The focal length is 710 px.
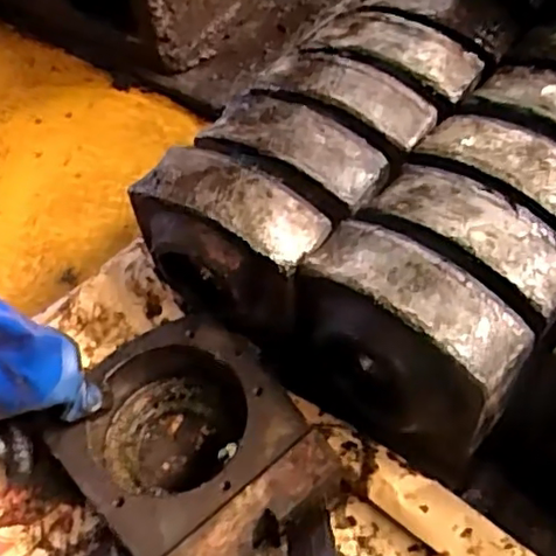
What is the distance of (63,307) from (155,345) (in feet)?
0.456

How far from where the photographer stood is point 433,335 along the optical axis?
0.440 meters

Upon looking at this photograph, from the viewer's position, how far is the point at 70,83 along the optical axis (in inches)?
35.75

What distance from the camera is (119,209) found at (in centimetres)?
77.8

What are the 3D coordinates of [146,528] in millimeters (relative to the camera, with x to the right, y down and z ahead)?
(-89, 170, 494)

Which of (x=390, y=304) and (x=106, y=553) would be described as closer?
(x=390, y=304)

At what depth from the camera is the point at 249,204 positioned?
51.4cm

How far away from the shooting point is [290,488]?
19.60 inches

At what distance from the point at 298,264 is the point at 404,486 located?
18.3 centimetres

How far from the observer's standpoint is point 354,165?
0.540m

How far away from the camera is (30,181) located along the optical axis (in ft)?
2.644

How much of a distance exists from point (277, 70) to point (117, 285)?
0.798 feet

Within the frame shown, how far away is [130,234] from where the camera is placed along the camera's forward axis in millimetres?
754

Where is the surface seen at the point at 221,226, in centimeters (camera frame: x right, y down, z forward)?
(-4.1, -3.8, 50.8)

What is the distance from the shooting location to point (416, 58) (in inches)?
23.38

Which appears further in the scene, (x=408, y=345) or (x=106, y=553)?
(x=106, y=553)

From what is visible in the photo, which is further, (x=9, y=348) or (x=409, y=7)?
(x=409, y=7)

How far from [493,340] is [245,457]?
195mm

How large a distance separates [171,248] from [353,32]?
10.31 inches

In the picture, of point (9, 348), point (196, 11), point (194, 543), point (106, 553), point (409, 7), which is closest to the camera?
point (9, 348)

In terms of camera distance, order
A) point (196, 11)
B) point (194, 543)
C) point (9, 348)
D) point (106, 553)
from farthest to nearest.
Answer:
point (196, 11)
point (106, 553)
point (194, 543)
point (9, 348)

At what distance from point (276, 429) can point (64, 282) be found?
304mm

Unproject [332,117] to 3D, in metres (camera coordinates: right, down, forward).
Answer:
(0.043, -0.128, 0.559)
